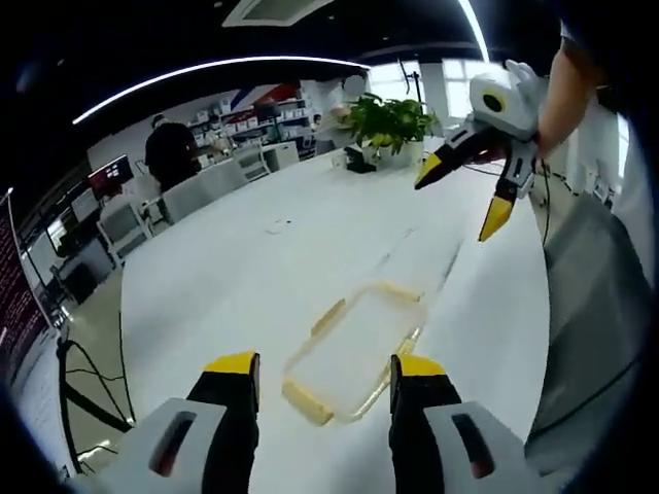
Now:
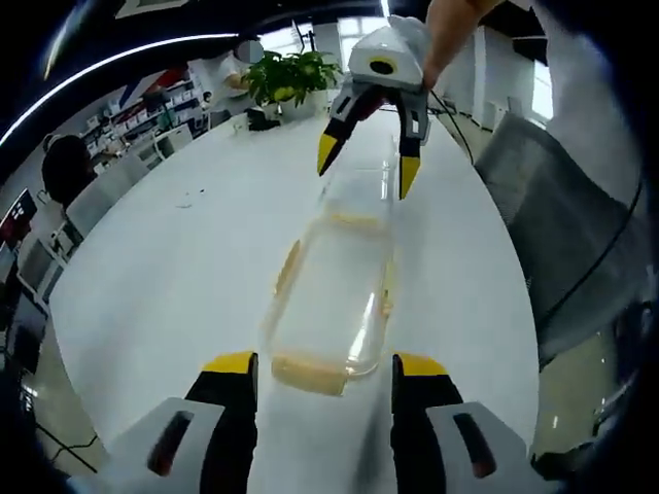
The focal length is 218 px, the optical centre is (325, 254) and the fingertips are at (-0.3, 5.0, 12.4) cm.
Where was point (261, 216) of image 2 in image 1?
[327, 263]
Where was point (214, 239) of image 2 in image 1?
[284, 269]
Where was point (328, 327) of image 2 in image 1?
[339, 375]
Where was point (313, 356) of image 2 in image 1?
[316, 390]
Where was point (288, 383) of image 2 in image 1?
[290, 401]
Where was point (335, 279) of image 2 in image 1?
[362, 339]
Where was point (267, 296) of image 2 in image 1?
[304, 335]
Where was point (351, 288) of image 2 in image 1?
[372, 351]
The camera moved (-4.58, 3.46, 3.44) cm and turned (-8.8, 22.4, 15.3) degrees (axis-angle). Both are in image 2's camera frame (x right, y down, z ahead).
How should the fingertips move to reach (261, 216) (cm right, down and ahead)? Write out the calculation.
Same point in image 1: (327, 263)
Lens distortion: too large to triangulate
Depth ≈ 31.8 cm
Right of the camera ≈ -9.8 cm
Down from the camera ≈ -5.8 cm
From the fingertips = (right, down, depth) - fingertips = (-9.8, -5.8, 31.8) - (-0.3, 5.0, 12.4) = (-9.5, -10.8, 19.4) cm
Is that point where the fingertips would close? no
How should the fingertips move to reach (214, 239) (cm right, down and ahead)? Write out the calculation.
Same point in image 1: (284, 269)
Lens distortion: too large to triangulate
Depth ≈ 29.7 cm
Right of the camera ≈ -16.6 cm
Down from the camera ≈ -2.4 cm
From the fingertips = (right, down, depth) - fingertips = (-16.6, -2.4, 29.7) - (-0.3, 5.0, 12.4) = (-16.3, -7.4, 17.3) cm
Is that point where the fingertips would close? no
